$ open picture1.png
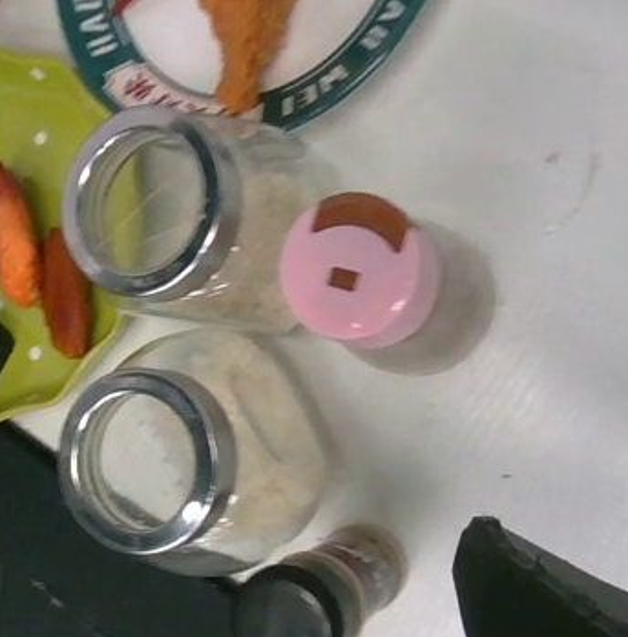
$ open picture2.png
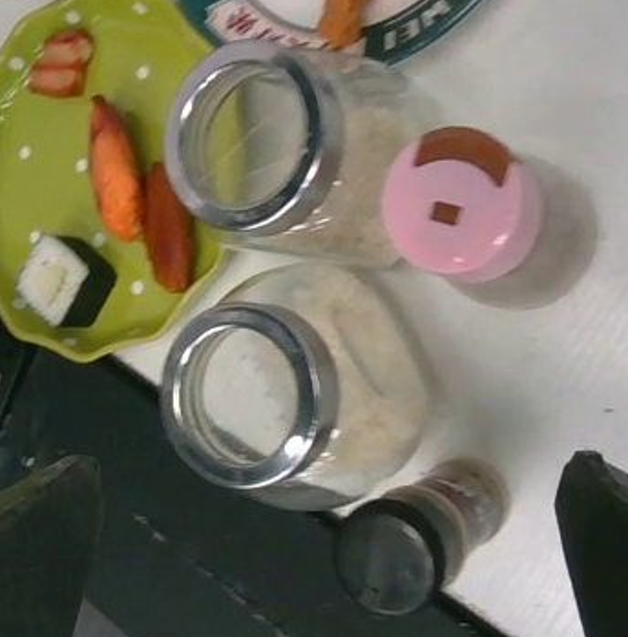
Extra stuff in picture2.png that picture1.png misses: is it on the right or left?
left
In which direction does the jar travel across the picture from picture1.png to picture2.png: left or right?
right
